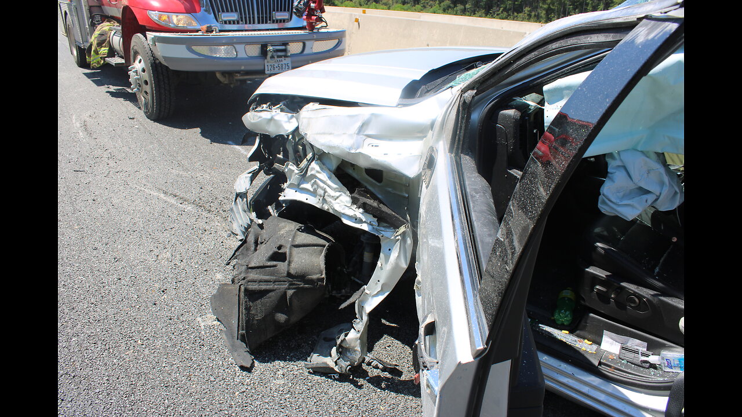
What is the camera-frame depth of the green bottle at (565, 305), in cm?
205.9
